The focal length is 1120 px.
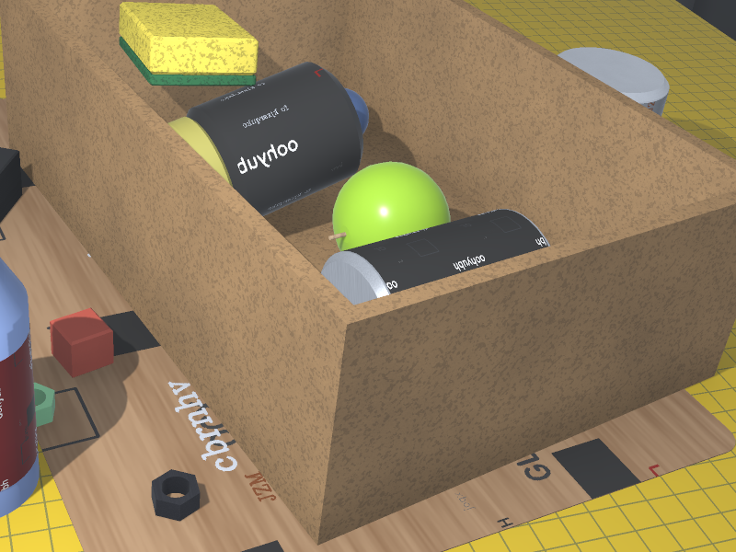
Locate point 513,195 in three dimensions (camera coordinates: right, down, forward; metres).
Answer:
(0.093, -0.051, 0.709)

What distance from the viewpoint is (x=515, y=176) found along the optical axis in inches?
27.68

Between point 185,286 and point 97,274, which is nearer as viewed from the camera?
point 185,286

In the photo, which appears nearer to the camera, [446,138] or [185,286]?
[185,286]

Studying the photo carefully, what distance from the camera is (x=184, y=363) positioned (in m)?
0.562

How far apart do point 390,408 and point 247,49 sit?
0.257 metres

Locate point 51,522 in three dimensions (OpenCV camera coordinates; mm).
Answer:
(-136, 105, 477)

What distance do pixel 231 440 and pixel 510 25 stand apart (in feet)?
2.025

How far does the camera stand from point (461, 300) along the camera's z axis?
1.472ft

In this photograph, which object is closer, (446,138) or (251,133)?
(251,133)

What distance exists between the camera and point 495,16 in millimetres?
1043

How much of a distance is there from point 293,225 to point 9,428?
272mm

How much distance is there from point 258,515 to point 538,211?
291mm

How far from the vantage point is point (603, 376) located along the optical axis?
1.798ft

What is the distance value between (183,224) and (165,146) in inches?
1.46

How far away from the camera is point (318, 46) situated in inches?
32.12

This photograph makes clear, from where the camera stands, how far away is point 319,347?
43.8 centimetres

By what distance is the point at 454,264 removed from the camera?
1.788 feet

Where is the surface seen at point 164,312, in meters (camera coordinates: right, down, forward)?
(-0.104, 0.018, 0.568)

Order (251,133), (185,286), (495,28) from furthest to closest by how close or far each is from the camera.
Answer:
(495,28)
(251,133)
(185,286)

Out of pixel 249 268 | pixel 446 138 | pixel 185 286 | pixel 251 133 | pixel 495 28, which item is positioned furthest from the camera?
pixel 446 138

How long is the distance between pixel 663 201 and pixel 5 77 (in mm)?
406

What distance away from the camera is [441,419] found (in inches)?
19.15
